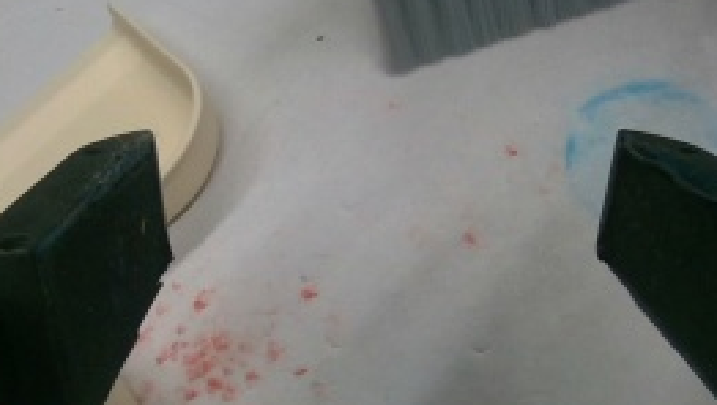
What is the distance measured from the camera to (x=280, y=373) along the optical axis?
15.2 cm

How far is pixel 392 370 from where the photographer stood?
0.476 ft

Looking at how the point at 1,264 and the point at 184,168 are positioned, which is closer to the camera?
the point at 1,264

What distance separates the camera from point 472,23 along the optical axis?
0.187 meters

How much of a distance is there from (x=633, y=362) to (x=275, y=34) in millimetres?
161

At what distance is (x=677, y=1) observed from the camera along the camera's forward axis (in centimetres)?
17.9

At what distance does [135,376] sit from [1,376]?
0.096 meters

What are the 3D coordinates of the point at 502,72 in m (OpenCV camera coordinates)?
(0.044, -0.040, 0.183)

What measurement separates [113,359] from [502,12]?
15.2 cm

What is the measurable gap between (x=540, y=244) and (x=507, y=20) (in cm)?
7.6

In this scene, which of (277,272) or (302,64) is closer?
(277,272)

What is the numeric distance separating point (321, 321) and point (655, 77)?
115 millimetres

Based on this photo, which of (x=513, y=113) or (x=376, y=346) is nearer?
(x=376, y=346)

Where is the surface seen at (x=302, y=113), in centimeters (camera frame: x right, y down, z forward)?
(-1.8, -2.9, 19.6)

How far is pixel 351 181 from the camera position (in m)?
0.177

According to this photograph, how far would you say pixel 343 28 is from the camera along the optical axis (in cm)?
21.2

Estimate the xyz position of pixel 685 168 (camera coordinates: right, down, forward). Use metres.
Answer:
(0.048, -0.005, 0.087)

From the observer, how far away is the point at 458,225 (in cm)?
16.1

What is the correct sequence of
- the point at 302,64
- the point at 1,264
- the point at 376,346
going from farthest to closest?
the point at 302,64 → the point at 376,346 → the point at 1,264

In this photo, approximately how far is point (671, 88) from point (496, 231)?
6.4 cm

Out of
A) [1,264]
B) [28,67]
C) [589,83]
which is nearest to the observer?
[1,264]

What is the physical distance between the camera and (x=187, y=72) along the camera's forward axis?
0.190 metres

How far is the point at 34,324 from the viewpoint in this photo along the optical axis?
72 millimetres
